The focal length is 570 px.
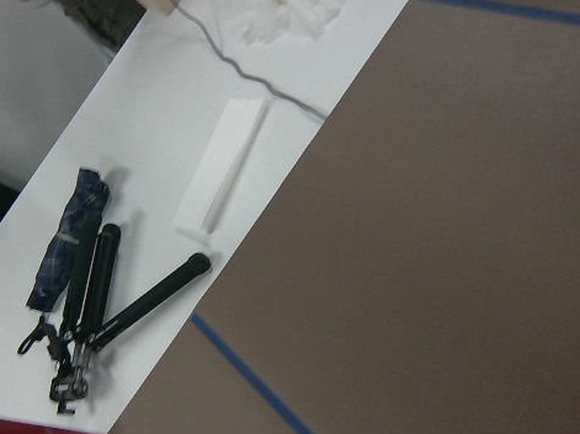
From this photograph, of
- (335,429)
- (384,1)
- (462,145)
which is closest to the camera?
(335,429)

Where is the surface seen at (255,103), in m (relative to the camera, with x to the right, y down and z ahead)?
(-0.047, -0.154, 0.780)

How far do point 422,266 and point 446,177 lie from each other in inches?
2.97

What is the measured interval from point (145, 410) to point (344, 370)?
22.0 centimetres

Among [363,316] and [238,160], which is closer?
[363,316]

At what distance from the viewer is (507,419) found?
373mm

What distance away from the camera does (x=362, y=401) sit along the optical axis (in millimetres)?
432

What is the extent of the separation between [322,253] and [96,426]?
15.51 inches

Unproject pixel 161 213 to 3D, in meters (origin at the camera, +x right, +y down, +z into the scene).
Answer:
(-0.184, -0.005, 0.816)

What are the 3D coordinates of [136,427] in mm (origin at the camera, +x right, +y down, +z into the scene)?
(-151, 206, 550)

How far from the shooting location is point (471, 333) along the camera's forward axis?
0.407m

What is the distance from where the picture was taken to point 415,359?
1.384 ft

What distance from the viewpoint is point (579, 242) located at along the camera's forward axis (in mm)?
391

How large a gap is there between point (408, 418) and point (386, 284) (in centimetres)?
10.3

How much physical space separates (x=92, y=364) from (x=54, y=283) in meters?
0.162

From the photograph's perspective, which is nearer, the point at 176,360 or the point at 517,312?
the point at 517,312

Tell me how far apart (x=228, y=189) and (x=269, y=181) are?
6.1 centimetres

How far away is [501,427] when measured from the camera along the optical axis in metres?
0.374

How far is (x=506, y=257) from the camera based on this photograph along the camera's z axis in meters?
0.414

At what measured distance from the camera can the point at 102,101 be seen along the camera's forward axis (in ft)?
3.419

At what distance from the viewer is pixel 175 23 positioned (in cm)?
99.6

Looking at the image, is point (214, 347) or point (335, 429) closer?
point (335, 429)

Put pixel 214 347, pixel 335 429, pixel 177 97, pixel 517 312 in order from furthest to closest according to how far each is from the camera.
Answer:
pixel 177 97, pixel 214 347, pixel 335 429, pixel 517 312
